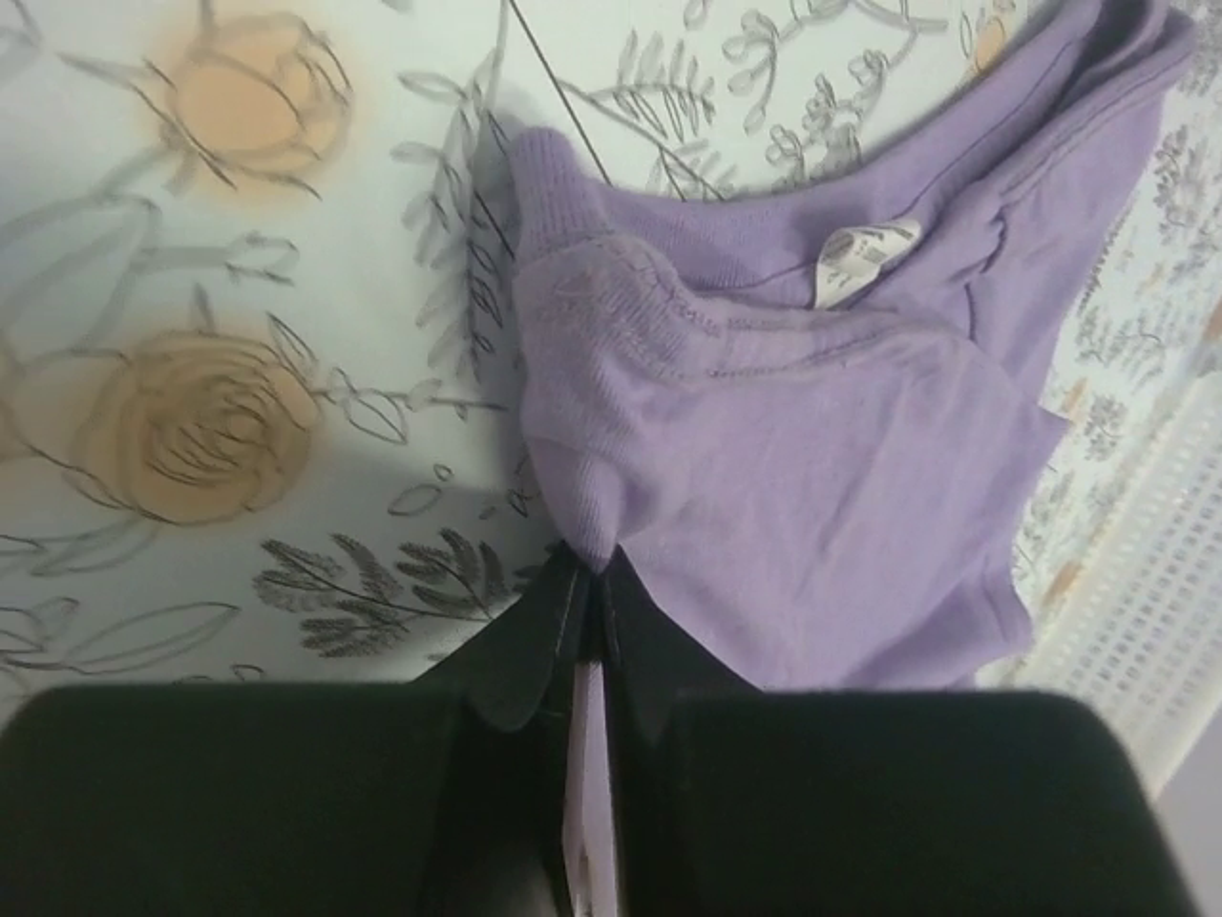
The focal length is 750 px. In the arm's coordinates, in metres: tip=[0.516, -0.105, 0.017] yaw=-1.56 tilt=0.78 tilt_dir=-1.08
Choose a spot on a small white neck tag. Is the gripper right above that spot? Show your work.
Small white neck tag: at (854, 256)
Where the gripper would land: (578, 548)
Offset right in the image ≈ 0.068 m
Offset up in the image ≈ 0.049 m
Image right, in the arm's axes = (cos(yaw), sin(yaw)) = (cos(-1.56), sin(-1.56)) = (0.011, -1.000)
Image up, in the arm's axes = (-sin(yaw), cos(yaw)) = (1.000, 0.011)
Move = offset right × image right + offset up × image up = 0.068 × (0.011, -1.000) + 0.049 × (1.000, 0.011) = (0.050, -0.067) m
Goal = tip + move = (0.516, -0.105) + (0.050, -0.067) = (0.566, -0.172) m
Length of the move = √(0.050² + (-0.067)²) = 0.084 m
Lined up (within 0.02 m)? 0.084 ≥ 0.02, so no
